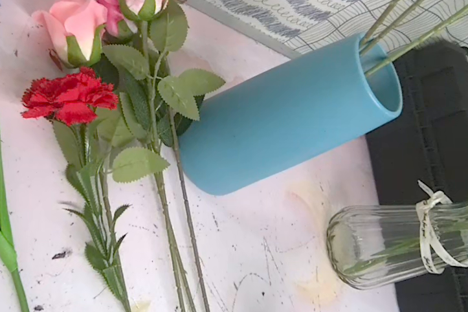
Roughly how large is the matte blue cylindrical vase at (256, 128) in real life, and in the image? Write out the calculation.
True span ≈ 21.5 cm
Opposite edges: (182, 162), (392, 68)
Apparent span = √((392 - 182)² + (162 - 68)²) = 230 px
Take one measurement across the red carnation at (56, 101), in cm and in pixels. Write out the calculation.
True span ≈ 6.8 cm
Opposite edges: (25, 110), (113, 87)
Apparent span = √((113 - 25)² + (110 - 87)²) = 91 px
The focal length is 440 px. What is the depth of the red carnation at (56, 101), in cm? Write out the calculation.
Distance from the camera = focal length · true span / apparent span = 440 · 6.8 / 91 = 32.9 cm
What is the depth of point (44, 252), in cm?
34.4
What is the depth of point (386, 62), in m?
0.37
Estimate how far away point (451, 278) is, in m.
0.61
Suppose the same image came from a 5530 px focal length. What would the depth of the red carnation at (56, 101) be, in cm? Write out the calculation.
Distance from the camera = focal length · true span / apparent span = 5530 · 6.8 / 91 = 413.2 cm
